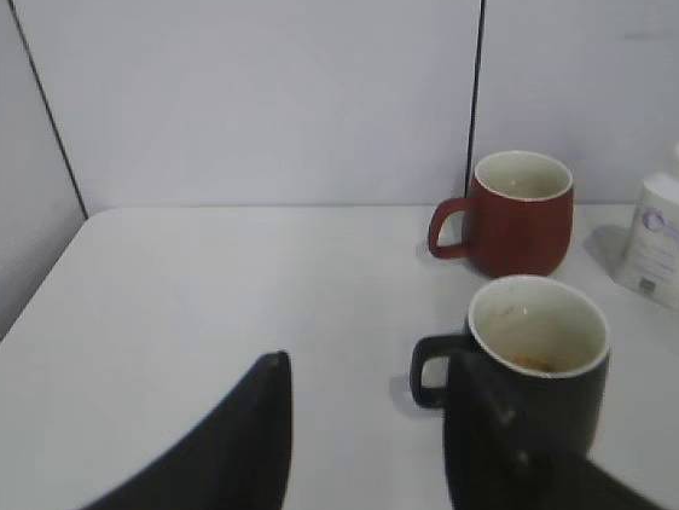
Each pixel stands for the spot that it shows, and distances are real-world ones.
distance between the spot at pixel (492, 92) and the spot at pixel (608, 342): 279 mm
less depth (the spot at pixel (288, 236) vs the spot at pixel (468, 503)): The spot at pixel (468, 503)
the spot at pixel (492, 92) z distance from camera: 528 mm
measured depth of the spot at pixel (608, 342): 328 mm
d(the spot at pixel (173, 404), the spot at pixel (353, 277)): 180 mm
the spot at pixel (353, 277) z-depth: 516 mm
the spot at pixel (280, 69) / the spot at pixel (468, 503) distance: 479 mm
